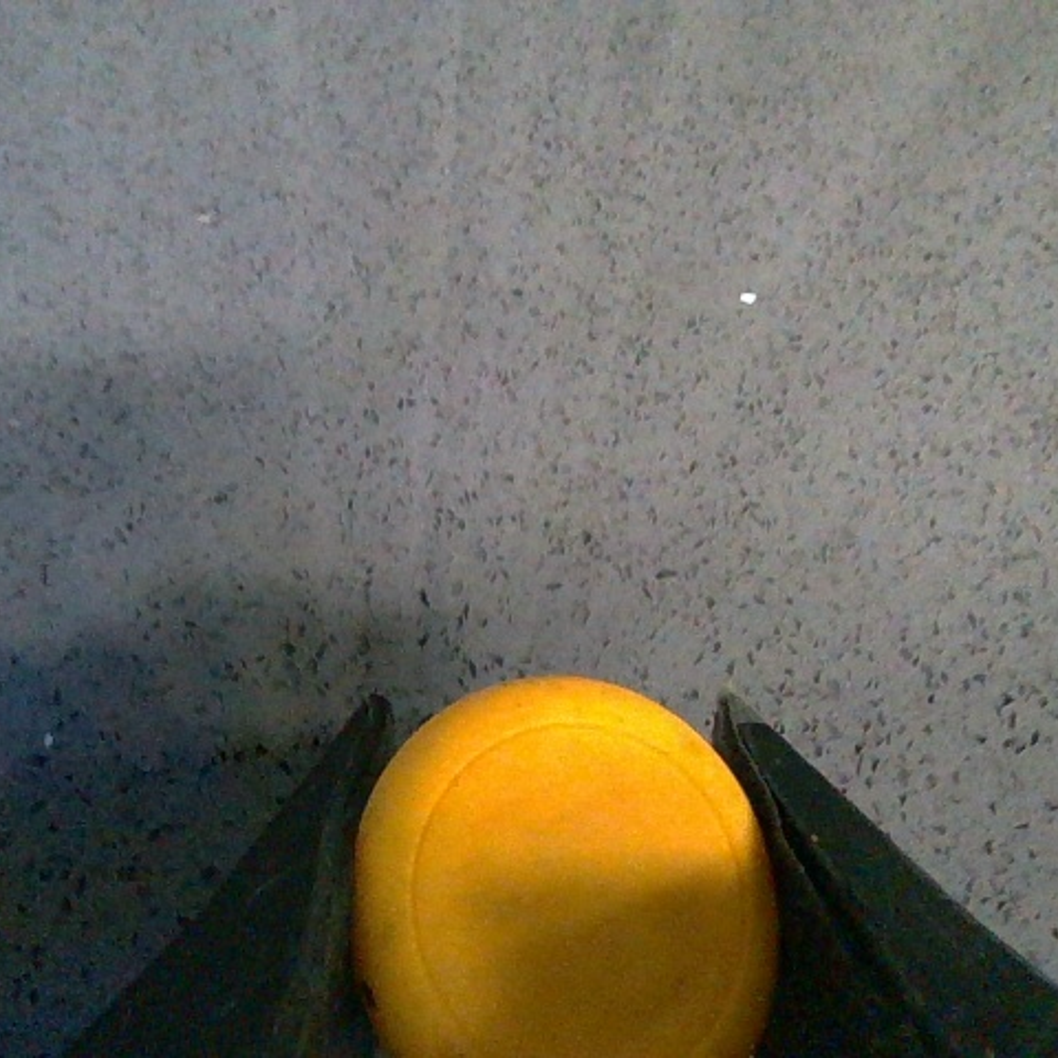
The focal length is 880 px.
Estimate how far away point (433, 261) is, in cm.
19.6
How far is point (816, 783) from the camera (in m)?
0.083
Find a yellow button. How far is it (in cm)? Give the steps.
Position in the image: (567, 898)
Edges: (355, 867), (768, 867)
Apparent size = 768 - 355 = 413 px
Real size: about 3.6 cm
Distance = focal length * real size / apparent size = 880 * 3.6 / 413 = 7.7 cm
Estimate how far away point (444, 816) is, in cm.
7.6
